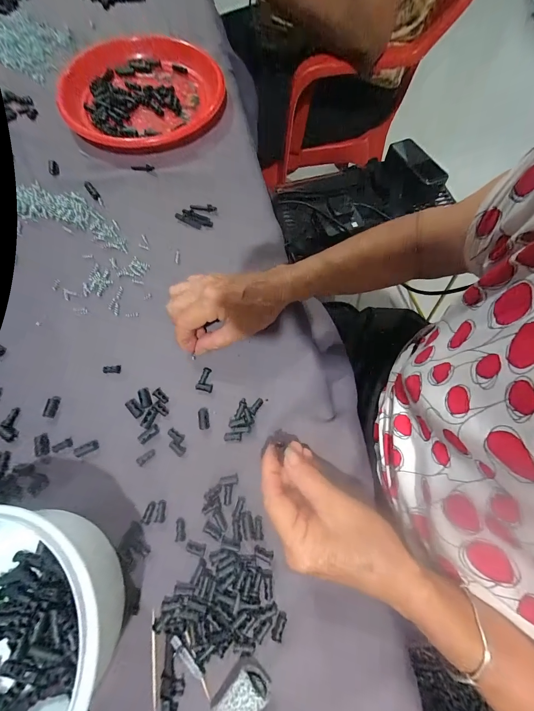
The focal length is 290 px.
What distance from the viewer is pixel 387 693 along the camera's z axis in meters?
0.222

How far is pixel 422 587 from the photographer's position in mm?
193

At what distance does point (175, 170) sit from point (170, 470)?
0.372 meters

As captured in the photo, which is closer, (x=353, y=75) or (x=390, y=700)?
(x=390, y=700)

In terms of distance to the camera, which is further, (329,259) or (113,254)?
(113,254)

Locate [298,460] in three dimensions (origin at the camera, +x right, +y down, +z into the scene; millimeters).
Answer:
(25, 85, 235)

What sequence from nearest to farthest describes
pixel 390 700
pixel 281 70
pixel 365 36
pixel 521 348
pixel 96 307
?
1. pixel 521 348
2. pixel 390 700
3. pixel 96 307
4. pixel 365 36
5. pixel 281 70

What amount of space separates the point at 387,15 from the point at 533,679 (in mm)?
916

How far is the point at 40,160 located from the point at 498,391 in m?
0.564

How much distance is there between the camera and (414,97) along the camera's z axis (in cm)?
58.1

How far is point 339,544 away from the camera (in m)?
0.198

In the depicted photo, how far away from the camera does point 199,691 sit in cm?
22.1

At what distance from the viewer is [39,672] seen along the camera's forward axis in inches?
8.47

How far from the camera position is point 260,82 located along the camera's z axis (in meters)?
0.701

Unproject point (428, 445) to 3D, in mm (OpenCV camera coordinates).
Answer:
(151, 85, 275)

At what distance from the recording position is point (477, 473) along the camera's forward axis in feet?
0.736

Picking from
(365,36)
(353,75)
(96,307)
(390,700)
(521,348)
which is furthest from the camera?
(365,36)

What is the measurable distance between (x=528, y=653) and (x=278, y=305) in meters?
0.314

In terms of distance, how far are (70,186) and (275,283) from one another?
0.315m

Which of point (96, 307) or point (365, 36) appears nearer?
point (96, 307)

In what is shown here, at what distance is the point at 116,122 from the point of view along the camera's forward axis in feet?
1.326

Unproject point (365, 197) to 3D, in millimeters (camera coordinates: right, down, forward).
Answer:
(194, -310, 577)

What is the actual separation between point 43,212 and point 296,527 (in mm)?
440
